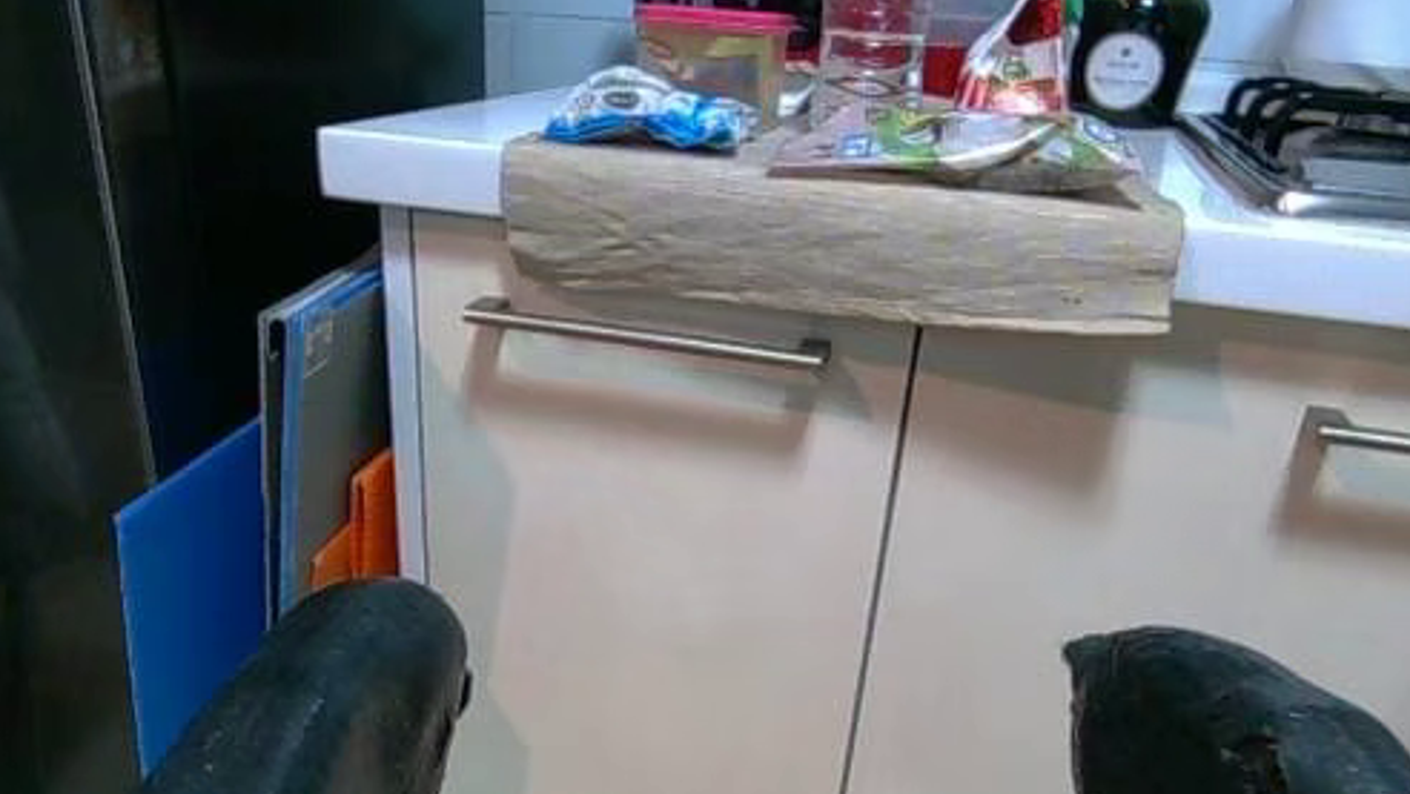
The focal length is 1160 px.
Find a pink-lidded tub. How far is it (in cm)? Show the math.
Location: (712, 50)
Endpoints: (638, 45), (782, 69)
Apparent span = sqrt((782 - 638)^2 + (69 - 45)^2) = 146 px
Real span ≈ 8.7 cm
Depth = focal length * real span / apparent span = 1160 * 8.7 / 146 = 69.1 cm
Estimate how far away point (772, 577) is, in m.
0.66
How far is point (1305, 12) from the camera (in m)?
0.77
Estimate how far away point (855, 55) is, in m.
0.64
